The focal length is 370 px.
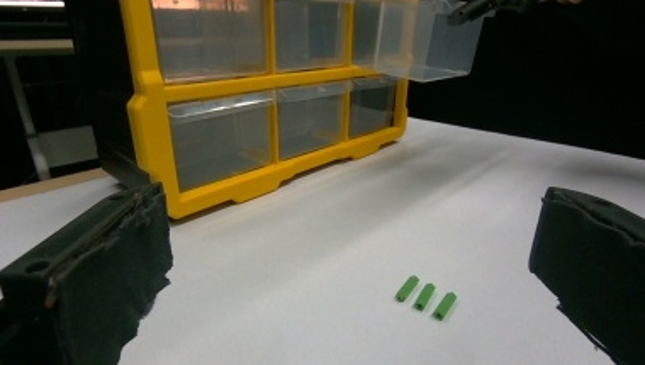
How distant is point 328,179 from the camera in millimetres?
438

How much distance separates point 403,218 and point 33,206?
36.3 centimetres

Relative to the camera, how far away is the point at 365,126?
522 mm

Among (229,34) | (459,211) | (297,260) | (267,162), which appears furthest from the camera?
(267,162)

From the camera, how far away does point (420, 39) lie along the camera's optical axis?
38.5 cm

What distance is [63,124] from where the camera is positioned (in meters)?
1.503

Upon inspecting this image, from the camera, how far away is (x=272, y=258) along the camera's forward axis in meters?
0.283

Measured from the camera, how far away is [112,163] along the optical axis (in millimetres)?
366

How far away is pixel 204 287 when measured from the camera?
24.8 centimetres

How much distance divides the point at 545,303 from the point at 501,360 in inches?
2.68

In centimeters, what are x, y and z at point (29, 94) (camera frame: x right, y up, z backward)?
(-112.1, 33.8, -138.1)

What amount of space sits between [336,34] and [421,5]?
0.099 m

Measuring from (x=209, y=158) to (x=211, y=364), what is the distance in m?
0.200

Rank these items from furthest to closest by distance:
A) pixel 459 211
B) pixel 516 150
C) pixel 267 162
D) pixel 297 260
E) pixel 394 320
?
1. pixel 516 150
2. pixel 267 162
3. pixel 459 211
4. pixel 297 260
5. pixel 394 320

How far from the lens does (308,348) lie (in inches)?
8.02

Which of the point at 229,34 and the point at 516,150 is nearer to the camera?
the point at 229,34

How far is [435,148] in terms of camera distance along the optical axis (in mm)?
551

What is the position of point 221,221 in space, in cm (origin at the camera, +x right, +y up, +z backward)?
(-9.3, -3.6, -33.6)

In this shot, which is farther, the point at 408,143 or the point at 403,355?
the point at 408,143

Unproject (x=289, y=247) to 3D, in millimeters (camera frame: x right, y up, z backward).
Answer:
(-27, -52, -299)

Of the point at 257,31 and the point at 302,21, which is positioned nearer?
the point at 257,31

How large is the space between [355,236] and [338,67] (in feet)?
0.733

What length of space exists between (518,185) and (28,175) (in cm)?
177.3
